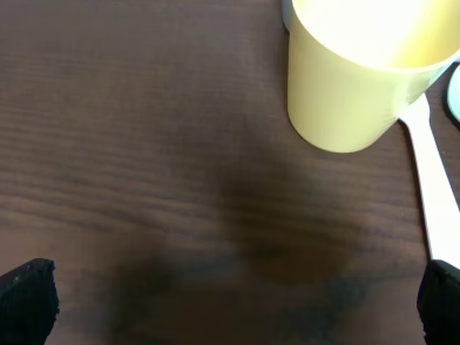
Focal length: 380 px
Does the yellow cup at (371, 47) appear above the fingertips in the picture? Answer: yes
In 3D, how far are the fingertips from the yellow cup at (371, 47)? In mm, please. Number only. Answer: 168
